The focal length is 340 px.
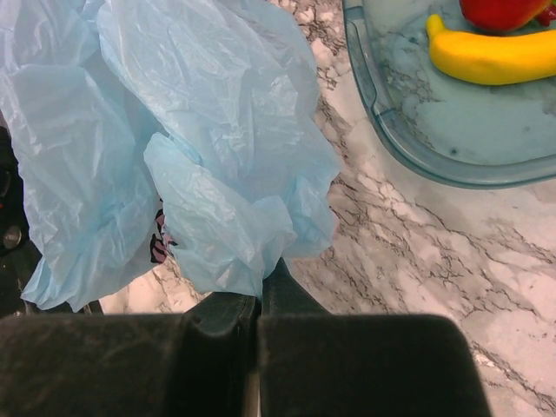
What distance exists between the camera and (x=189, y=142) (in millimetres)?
116

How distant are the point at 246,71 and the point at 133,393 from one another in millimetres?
117

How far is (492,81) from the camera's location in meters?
0.295

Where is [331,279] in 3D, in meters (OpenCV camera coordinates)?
(0.047, 0.064, 0.316)

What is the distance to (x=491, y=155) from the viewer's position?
0.979ft

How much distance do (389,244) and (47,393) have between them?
0.993 ft

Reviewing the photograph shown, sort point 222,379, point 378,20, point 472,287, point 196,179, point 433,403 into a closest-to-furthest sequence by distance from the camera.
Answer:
point 433,403 < point 222,379 < point 196,179 < point 472,287 < point 378,20

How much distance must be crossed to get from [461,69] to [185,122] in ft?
0.918

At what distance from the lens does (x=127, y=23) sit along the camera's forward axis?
0.123 metres

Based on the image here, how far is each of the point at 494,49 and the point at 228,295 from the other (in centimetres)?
31.1

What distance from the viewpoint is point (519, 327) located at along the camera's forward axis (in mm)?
264

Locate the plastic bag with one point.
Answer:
(175, 148)

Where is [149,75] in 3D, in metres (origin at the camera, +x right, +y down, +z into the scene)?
(-0.046, -0.048, 0.120)

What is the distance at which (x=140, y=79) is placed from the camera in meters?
0.120

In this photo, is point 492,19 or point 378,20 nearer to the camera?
point 492,19

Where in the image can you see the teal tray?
(375, 104)

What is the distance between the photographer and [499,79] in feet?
0.955

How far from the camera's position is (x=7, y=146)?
0.477m

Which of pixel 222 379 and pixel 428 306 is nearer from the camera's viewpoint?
pixel 222 379
